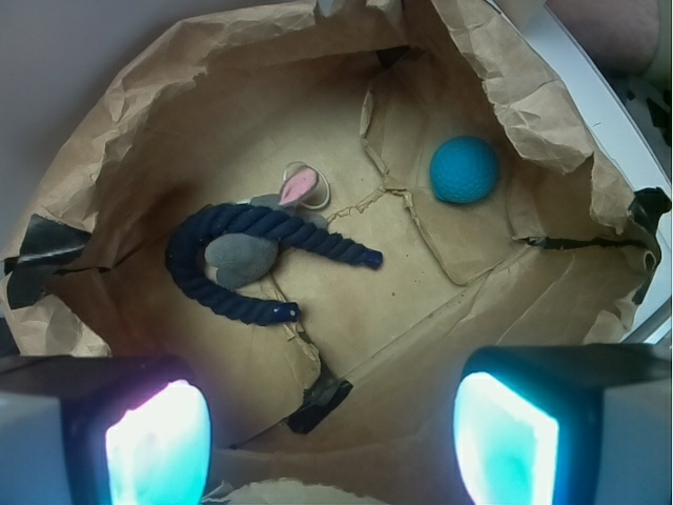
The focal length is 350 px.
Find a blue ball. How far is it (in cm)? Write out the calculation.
Pixel: (464, 165)
Endpoints: (430, 169), (497, 169)
Size in pixels = 497 - 430 = 67 px
Actual size: about 3.8 cm
Depth = focal length * actual size / size in pixels = 350 * 3.8 / 67 = 19.9 cm
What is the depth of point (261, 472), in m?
0.136
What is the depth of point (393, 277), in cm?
23.1
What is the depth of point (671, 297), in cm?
21.6
